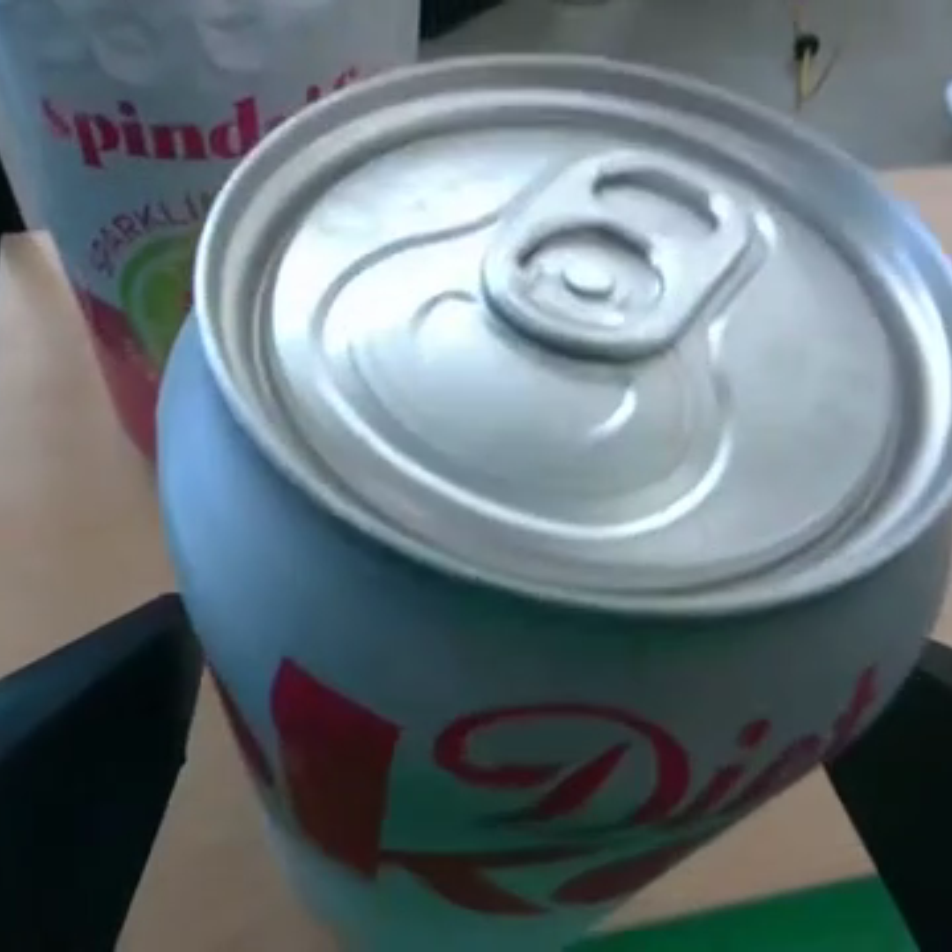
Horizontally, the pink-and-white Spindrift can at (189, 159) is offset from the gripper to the left.
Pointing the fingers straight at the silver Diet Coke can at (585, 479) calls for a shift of 0.1 centimeters to the right and 3.6 centimeters up.
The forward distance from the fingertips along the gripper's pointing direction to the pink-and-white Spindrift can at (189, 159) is 2.7 centimeters.
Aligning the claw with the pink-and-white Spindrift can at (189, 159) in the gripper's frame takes 4.1 centimeters to the left and 5.7 centimeters up.
